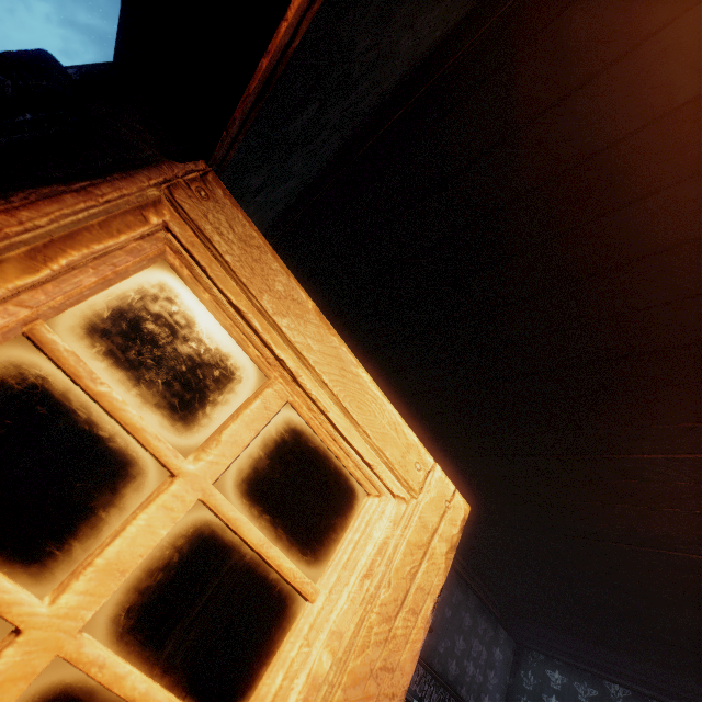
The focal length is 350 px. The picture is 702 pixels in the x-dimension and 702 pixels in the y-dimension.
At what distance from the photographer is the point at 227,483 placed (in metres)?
3.76

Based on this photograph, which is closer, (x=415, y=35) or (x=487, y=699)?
(x=415, y=35)

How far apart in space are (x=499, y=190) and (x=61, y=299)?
2.31m

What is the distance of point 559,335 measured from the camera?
8.40ft

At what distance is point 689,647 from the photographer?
13.2 feet

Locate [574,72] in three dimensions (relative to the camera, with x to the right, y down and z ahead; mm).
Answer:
(1089, -1356, 1712)

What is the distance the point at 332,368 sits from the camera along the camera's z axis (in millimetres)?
1039

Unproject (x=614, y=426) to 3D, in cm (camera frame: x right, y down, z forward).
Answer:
(209, 60, 278)

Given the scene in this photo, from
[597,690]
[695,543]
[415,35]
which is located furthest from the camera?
[597,690]

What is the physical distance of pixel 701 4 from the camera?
4.63 feet

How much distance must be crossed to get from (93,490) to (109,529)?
0.36 meters

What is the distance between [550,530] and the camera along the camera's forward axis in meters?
4.05

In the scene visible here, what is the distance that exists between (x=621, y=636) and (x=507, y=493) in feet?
9.40

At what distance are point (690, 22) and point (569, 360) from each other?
1.87m

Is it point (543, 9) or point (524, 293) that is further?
point (524, 293)

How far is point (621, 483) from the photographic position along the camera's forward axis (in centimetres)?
310

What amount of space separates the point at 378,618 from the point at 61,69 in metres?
1.48

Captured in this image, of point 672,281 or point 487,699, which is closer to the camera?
point 672,281

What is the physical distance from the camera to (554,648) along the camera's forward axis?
585 cm

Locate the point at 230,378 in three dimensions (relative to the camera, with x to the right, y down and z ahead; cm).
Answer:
(-140, 33, 411)

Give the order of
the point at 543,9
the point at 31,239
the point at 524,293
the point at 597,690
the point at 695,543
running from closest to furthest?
the point at 31,239 < the point at 543,9 < the point at 524,293 < the point at 695,543 < the point at 597,690

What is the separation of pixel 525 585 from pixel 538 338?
177 inches

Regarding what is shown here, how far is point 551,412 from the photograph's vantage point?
119 inches
